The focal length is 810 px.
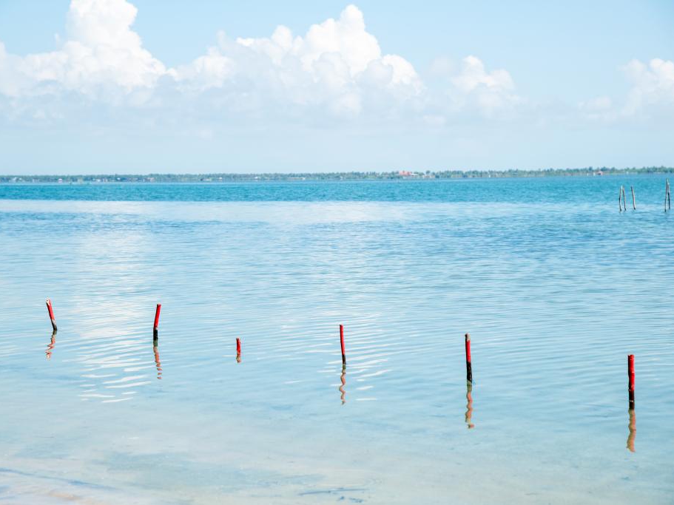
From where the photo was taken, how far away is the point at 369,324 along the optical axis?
30843mm

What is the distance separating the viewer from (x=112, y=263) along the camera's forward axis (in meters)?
53.5

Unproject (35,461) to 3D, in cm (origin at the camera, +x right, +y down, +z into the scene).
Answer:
(-630, 436, 1684)

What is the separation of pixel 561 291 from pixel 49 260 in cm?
3400

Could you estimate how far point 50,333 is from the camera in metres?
29.8

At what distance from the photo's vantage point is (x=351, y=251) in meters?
61.5

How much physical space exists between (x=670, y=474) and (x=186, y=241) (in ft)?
192

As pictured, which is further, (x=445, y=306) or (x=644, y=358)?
(x=445, y=306)

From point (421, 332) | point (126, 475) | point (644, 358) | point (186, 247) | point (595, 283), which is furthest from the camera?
point (186, 247)

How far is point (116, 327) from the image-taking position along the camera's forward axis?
1196 inches

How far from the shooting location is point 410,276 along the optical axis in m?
45.8

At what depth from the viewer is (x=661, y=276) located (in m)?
43.9

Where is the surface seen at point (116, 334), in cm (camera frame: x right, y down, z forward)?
(-799, 298, 2920)

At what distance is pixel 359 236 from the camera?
7709cm

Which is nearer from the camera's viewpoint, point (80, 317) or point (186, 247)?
point (80, 317)

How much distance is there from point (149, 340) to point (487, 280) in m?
20.9

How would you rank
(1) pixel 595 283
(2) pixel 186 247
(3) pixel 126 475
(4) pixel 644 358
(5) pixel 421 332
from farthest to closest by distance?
1. (2) pixel 186 247
2. (1) pixel 595 283
3. (5) pixel 421 332
4. (4) pixel 644 358
5. (3) pixel 126 475

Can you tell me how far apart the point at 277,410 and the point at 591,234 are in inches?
2360

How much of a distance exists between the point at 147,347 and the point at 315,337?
5.79 meters

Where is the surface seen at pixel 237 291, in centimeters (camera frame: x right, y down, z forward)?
(-488, 193, 3976)

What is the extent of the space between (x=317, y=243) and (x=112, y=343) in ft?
135

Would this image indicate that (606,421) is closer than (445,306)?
Yes

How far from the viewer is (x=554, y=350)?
2609cm
